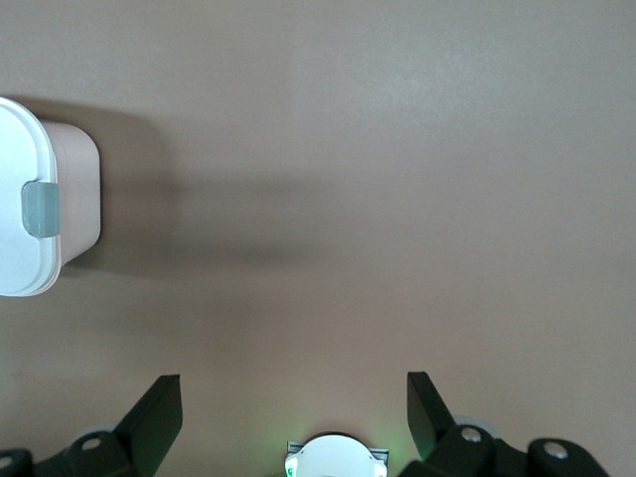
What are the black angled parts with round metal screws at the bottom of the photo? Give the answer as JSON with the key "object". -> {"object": "gripper fingers"}
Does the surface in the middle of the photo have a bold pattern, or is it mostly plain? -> It is mostly plain, with only soft shadows and patches of light on it.
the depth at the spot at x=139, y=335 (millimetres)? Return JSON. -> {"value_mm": 668}
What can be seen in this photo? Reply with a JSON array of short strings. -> ["container with a lid", "black gripper fingers", "white rounded device with a green glow", "plain surface"]
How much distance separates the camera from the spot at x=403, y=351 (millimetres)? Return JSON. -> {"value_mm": 641}
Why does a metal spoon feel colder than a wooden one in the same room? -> Metal conducts heat away from your hand faster than wood does.
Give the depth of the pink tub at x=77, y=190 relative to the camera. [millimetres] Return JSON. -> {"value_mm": 512}
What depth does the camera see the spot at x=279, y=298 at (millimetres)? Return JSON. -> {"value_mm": 630}
